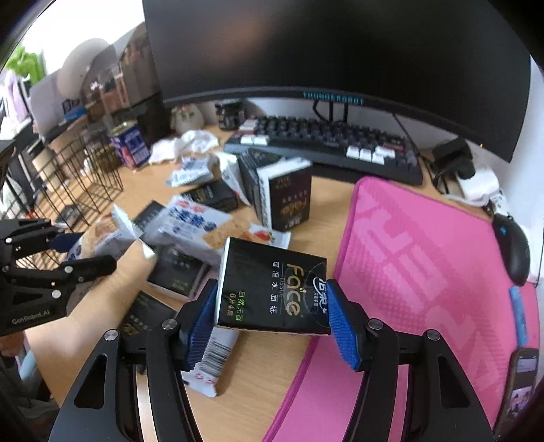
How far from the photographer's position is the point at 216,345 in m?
0.129

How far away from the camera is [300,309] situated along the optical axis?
10.1 cm

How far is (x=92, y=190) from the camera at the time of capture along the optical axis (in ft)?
1.064

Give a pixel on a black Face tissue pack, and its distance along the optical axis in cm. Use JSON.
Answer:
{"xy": [272, 289], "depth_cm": 10.1}

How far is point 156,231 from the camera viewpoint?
0.149 metres

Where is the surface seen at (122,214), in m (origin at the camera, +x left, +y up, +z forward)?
(0.130, 0.013, 0.151)

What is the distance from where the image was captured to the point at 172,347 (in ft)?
0.208

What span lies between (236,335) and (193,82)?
0.322 metres

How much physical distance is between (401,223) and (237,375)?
21.5cm

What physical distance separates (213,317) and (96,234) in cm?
13.3

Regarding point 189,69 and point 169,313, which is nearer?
point 169,313

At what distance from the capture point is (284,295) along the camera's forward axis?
0.331 feet

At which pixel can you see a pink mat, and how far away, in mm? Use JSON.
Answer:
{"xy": [425, 272], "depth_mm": 156}

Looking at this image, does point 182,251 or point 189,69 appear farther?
point 189,69

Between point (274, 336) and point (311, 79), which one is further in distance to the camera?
point (311, 79)

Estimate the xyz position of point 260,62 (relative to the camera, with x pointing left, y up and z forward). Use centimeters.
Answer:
(1.3, 20.2, 19.6)

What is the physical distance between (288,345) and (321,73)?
0.268 m

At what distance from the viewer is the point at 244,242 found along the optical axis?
109mm

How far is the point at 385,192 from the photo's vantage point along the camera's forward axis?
23.0cm
